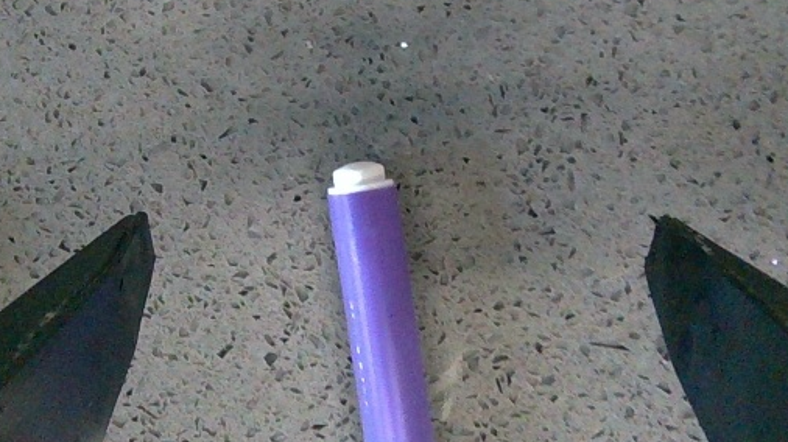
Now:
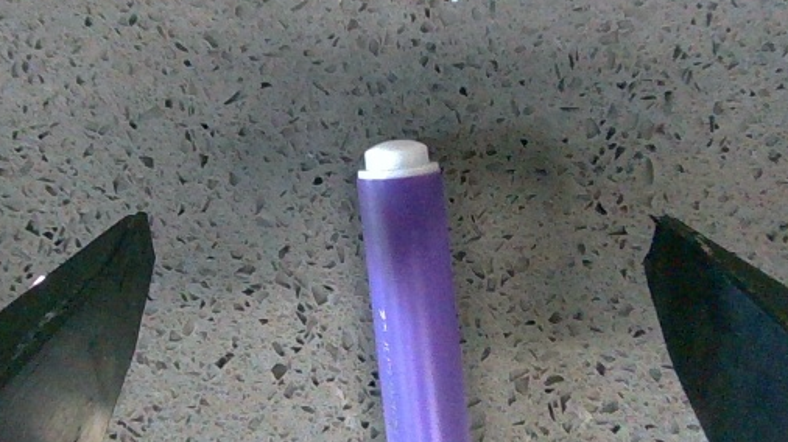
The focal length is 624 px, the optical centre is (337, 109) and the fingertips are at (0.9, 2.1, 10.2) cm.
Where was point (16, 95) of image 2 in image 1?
[49, 137]
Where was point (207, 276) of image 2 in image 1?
[209, 281]
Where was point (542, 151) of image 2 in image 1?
[481, 167]
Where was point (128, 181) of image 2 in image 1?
[142, 204]
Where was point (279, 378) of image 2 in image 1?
[271, 365]
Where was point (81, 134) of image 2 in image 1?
[103, 167]
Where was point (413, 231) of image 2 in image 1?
[373, 236]
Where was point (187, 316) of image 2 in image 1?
[193, 315]
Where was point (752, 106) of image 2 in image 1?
[654, 122]
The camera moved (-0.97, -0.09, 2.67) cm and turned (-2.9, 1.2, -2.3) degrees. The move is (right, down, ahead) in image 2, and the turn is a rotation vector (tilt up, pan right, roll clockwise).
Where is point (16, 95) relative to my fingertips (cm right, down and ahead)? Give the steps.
In image 1: (49, 137)
Lens distortion: small
Corrected for the turn = (49, 137) rotated by (2.9, -1.2, 2.3) degrees = (33, 94)
Parallax in x = 33 − 16 = 17 px
Pixels from centre = 33 − 337 = -304 px
Depth = (focal length × move right − pixels from centre × move ahead) ÷ parallax = (624 × (-0.97) − (-304) × 2.67) ÷ 17 = (-605.28 − (-811.68)) ÷ 17 = 206.4 ÷ 17 = 12.1 cm
Right of the camera = (x − centre x) × depth ÷ focal length = (16 − 337) × 12.1 ÷ 624 = -6.2 cm
Down from the camera = (y − centre y) × depth ÷ focal length = (95 − 109) × 12.1 ÷ 624 = -0.3 cm
Offset = (right, down, depth) − fingertips = (-6.2, -0.3, 12.1) − (0.9, 2.1, 10.2) = (-7.1, -2.4, 1.9) cm
Between the fingers? no
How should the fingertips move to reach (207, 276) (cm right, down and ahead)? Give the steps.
In image 1: (209, 281)
Lens distortion: small
Corrected for the turn = (209, 281) rotated by (2.9, -1.2, 2.3) degrees = (191, 243)
Parallax in y = 243 − 276 = -33 px
Pixels from centre = 243 − 109 = 134 px
Depth = (focal length × move down − pixels from centre × move ahead) ÷ parallax = (624 × (-0.09) − 134 × 2.67) ÷ (-33) = (-56.16 − 357.78) ÷ (-33) = -413.94 ÷ (-33) = 12.5 cm
Right of the camera = (x − centre x) × depth ÷ focal length = (207 − 337) × 12.5 ÷ 624 = -2.6 cm
Down from the camera = (y − centre y) × depth ÷ focal length = (276 − 109) × 12.5 ÷ 624 = 3.3 cm
Offset = (right, down, depth) − fingertips = (-2.6, 3.3, 12.5) − (0.9, 2.1, 10.2) = (-3.5, 1.2, 2.3) cm
Between the fingers? no
